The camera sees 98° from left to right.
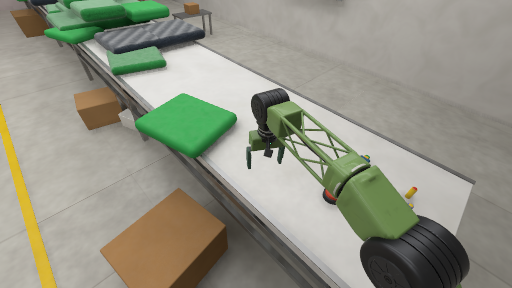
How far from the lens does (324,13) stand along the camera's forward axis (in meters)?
4.278

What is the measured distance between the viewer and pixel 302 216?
1.077 metres

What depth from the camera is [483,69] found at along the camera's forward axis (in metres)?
3.087

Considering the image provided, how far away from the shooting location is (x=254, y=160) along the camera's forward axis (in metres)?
1.329

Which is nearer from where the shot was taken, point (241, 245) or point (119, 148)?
point (241, 245)

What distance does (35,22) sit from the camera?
15.330 ft

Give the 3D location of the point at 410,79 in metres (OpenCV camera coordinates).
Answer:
(2.609, -1.089, 3.763)

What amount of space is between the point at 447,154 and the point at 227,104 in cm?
273.3

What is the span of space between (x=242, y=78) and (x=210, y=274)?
5.372ft

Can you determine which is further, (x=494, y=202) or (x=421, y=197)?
(x=494, y=202)

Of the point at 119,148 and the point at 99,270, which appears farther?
the point at 119,148

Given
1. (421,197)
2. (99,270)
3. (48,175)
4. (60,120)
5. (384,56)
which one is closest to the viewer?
(421,197)

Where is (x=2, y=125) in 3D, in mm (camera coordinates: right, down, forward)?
(-3049, -223, 2680)

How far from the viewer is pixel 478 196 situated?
7.386ft

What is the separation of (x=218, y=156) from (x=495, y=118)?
417.4 centimetres

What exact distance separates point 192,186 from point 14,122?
2.508 metres

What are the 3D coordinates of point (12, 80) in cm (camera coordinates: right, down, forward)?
(-376.6, -98.2, 344.7)

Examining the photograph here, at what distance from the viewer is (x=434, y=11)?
3172mm

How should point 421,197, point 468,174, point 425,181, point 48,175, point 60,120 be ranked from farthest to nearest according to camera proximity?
point 60,120 → point 468,174 → point 48,175 → point 425,181 → point 421,197

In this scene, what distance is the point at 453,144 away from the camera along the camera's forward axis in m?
2.825

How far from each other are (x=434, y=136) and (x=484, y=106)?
113.9 centimetres

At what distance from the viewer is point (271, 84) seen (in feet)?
6.612

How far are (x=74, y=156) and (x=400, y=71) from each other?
15.882 feet
